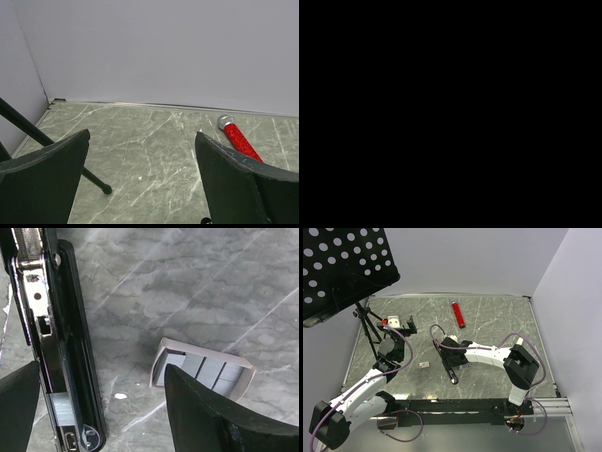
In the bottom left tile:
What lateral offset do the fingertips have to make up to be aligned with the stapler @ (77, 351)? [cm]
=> Left 1.4 cm.
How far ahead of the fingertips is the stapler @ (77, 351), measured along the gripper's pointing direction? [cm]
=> 1.7 cm.
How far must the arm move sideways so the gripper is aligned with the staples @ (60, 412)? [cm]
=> Left 2.5 cm.
